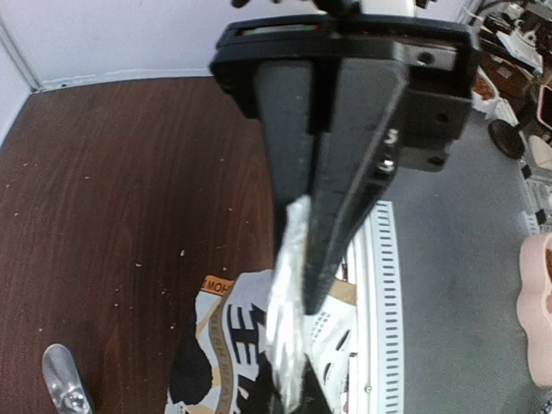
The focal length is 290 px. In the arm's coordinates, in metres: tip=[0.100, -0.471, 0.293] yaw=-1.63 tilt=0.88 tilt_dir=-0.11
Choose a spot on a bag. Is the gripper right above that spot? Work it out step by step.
Bag: at (289, 260)
Going straight down, the gripper lands at: (273, 352)
Gap right in the picture ≈ -0.001 m
Gap up in the picture ≈ 0.033 m
Picture right, in the arm's axes = (cos(yaw), sin(yaw)) = (cos(-1.63), sin(-1.63)) = (-0.059, -0.998)
Picture up, in the arm's axes = (-sin(yaw), cos(yaw)) = (0.998, -0.059)
Move = gap right × picture right + gap up × picture up = -0.001 × (-0.059, -0.998) + 0.033 × (0.998, -0.059) = (0.033, -0.001) m
Goal = tip + move = (0.100, -0.471) + (0.033, -0.001) = (0.133, -0.472) m
Length of the move = √(0.033² + (-0.001)²) = 0.033 m
Lined up (within 0.02 m)? 0.033 ≥ 0.02, so no
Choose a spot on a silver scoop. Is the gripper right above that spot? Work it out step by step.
Silver scoop: at (65, 389)
Going straight down, the gripper lands at: (273, 352)
Gap right in the picture ≈ -0.277 m
Gap up in the picture ≈ -0.087 m
Picture right, in the arm's axes = (cos(yaw), sin(yaw)) = (cos(-1.63), sin(-1.63)) = (-0.059, -0.998)
Picture up, in the arm's axes = (-sin(yaw), cos(yaw)) = (0.998, -0.059)
Move = gap right × picture right + gap up × picture up = -0.277 × (-0.059, -0.998) + (-0.087) × (0.998, -0.059) = (-0.070, 0.282) m
Goal = tip + move = (0.100, -0.471) + (-0.070, 0.282) = (0.030, -0.189) m
Length of the move = √((-0.070)² + 0.282²) = 0.291 m
Lined up (within 0.02 m)? 0.291 ≥ 0.02, so no
